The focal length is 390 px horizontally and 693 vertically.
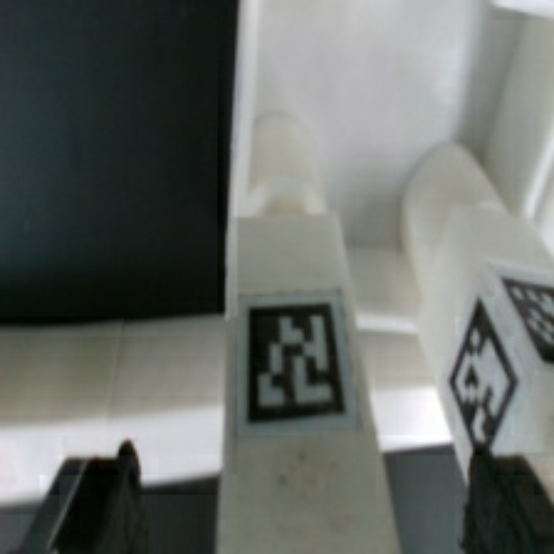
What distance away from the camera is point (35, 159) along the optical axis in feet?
0.444

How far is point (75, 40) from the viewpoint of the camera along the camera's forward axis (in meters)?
0.124

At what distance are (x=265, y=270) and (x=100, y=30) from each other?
0.072 m

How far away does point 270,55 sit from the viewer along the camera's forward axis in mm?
133

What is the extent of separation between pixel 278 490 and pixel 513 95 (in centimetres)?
12.7

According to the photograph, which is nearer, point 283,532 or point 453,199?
point 283,532

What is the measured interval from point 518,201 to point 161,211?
0.434ft

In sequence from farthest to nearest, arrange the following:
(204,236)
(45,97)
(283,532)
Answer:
(204,236) → (45,97) → (283,532)

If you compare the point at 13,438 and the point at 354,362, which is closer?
the point at 354,362

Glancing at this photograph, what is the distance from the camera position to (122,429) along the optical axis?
5.50 inches

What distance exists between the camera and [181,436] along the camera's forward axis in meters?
0.145

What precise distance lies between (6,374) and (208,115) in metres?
0.093

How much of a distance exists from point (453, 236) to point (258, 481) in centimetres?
9.1

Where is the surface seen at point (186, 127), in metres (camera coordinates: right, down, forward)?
(-0.033, -0.029, 0.138)

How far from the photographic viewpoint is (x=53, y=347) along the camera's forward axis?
0.501 ft

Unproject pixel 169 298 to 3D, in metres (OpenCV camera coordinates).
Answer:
(-0.046, 0.006, 0.161)

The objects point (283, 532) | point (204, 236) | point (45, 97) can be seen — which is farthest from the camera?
point (204, 236)

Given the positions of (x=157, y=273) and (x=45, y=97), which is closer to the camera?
(x=45, y=97)

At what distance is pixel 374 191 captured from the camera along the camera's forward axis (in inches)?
6.15

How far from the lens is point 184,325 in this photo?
0.162m

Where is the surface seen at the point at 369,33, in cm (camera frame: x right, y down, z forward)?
(3.0, -4.6, 13.4)

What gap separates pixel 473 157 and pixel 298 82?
2.91 inches

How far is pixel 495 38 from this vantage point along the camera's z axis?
141 mm
